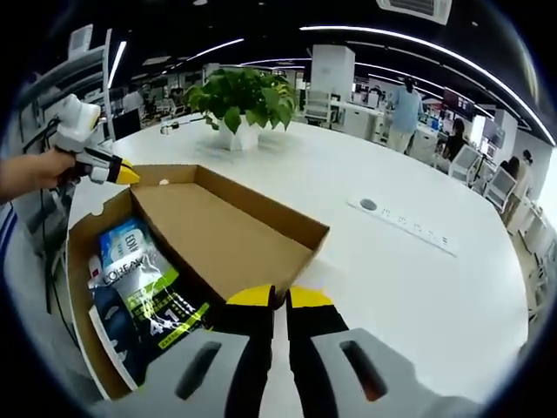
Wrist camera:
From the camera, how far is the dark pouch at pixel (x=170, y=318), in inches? 4.8
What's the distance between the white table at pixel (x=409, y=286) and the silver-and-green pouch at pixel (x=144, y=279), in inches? 14.1
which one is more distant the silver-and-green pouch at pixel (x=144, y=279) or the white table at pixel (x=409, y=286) white table
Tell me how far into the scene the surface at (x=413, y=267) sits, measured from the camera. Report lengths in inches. 9.4
